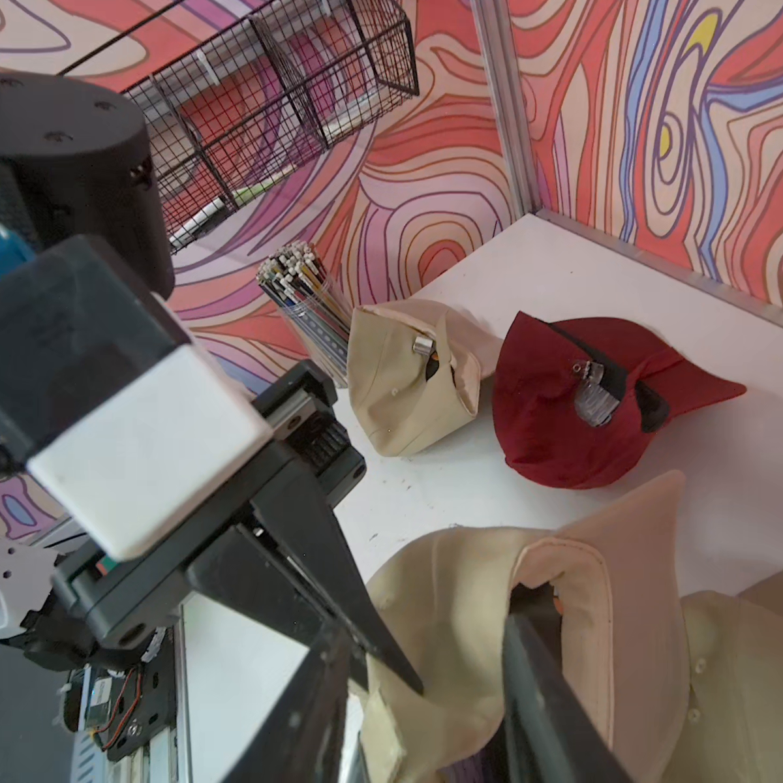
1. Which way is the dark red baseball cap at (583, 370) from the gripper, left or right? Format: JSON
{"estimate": "right"}
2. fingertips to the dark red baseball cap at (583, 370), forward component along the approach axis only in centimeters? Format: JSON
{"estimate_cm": 36.4}
